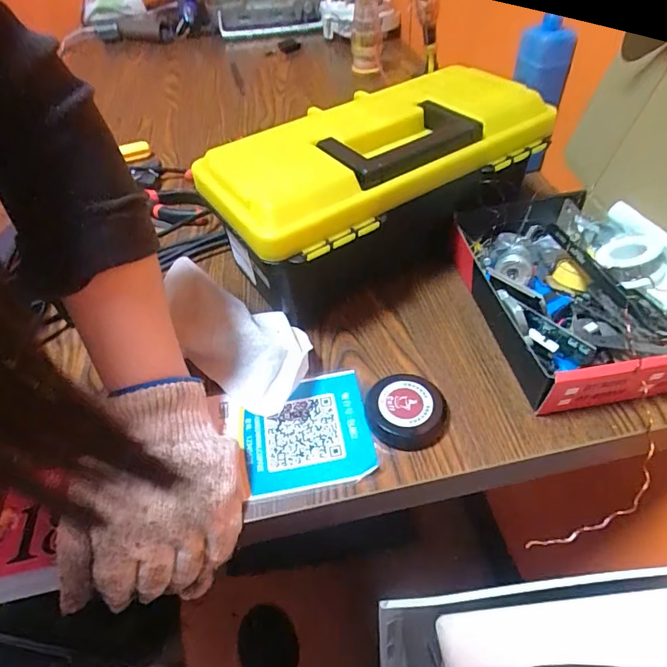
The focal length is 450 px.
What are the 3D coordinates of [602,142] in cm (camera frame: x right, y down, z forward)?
(22.4, -15.9, 37.8)

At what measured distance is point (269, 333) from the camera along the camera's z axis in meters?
0.375

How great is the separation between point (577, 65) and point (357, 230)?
0.953 ft

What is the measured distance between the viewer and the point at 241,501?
296 millimetres

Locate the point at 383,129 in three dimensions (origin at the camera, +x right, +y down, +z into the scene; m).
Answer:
(0.040, -0.165, 0.366)

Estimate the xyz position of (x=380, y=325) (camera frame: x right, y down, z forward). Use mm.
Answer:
(40, -7, 392)

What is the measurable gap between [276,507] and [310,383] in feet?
0.327

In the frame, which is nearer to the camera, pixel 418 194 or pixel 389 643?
pixel 418 194

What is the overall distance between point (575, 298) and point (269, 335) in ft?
0.782

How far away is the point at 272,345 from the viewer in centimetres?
36.7

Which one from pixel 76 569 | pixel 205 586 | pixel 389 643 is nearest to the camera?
pixel 76 569

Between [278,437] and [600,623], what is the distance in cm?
26.4

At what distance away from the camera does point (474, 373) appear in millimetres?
348

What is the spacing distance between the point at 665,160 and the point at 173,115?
0.823 m

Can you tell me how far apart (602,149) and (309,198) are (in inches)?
10.24

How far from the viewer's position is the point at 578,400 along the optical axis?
30.9cm

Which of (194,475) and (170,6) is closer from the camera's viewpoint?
(194,475)

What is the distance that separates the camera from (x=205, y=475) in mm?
275

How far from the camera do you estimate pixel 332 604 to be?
0.754 metres

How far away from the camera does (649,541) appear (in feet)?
1.399

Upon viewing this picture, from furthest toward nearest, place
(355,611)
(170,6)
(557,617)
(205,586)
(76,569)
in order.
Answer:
(170,6) → (355,611) → (557,617) → (205,586) → (76,569)

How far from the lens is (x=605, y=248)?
0.352 m

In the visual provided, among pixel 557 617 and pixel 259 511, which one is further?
pixel 557 617
